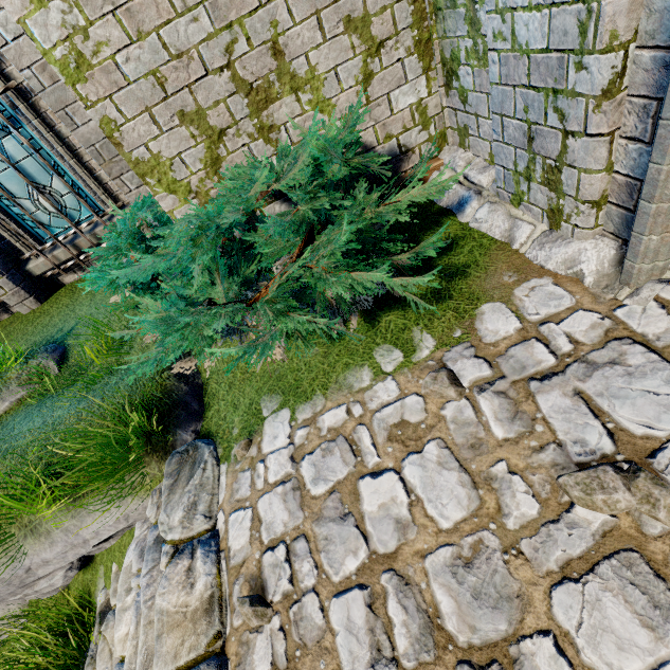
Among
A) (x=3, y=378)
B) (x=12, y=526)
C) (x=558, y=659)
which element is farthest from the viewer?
(x=3, y=378)

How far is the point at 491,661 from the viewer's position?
139cm

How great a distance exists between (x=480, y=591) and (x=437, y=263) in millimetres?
2232

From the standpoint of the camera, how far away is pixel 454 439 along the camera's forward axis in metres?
1.96

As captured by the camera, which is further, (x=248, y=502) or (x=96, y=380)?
(x=96, y=380)

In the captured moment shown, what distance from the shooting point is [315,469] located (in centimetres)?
228

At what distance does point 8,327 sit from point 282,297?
6866 millimetres

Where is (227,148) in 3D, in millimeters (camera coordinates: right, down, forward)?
(-1013, -1747, 3182)

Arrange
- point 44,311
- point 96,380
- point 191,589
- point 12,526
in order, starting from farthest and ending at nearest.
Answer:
point 44,311, point 96,380, point 12,526, point 191,589

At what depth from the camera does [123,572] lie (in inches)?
124

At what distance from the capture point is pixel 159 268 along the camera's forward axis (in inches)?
101

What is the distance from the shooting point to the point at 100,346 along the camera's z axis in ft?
14.3

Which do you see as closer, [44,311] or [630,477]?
[630,477]

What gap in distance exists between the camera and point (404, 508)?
6.19 feet

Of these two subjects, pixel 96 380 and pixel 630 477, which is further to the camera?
pixel 96 380

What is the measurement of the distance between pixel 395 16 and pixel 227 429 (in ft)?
12.6

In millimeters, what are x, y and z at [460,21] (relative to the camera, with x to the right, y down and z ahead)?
(975, -2424, 2624)

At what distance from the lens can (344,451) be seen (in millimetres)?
2260

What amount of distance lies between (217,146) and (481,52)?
2309 mm

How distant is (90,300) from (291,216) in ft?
15.9

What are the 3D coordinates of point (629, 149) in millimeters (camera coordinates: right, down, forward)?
(1506, -948, 1733)

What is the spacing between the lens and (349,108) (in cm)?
268

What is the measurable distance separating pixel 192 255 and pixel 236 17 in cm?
194
